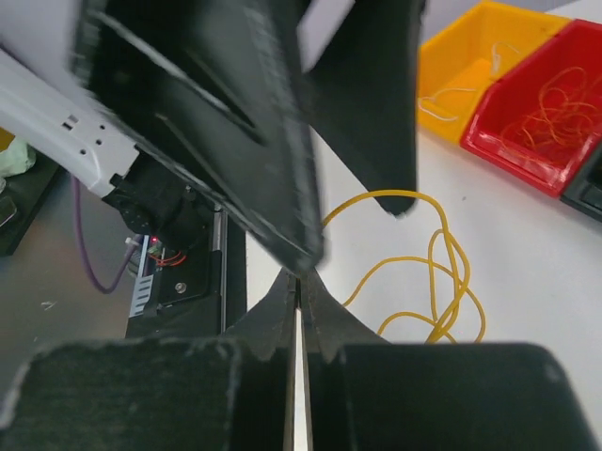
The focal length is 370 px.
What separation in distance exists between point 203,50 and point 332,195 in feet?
1.29

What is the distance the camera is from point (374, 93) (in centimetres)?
14.9

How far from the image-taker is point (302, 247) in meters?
0.09

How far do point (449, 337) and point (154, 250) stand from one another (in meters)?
0.40

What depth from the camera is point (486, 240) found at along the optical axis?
38.2cm

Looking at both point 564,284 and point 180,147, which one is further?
point 564,284

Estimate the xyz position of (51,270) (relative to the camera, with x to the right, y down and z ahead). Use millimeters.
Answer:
(-398, 63, 577)

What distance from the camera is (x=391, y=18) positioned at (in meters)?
0.14

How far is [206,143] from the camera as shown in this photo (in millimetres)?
101

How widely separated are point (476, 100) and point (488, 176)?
3.43 inches

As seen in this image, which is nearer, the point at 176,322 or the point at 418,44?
the point at 418,44

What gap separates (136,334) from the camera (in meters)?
0.45

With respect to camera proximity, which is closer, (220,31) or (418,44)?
(220,31)

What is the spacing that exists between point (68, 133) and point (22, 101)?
42mm

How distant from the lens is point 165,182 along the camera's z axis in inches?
16.38

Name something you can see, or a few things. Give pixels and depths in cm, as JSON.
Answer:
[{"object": "red bin", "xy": [545, 104], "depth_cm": 39.2}, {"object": "yellow bin", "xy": [469, 56], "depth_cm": 51.3}]

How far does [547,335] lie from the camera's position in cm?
31.6

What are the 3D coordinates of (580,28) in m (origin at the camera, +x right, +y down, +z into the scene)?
(0.307, -0.223, 0.401)
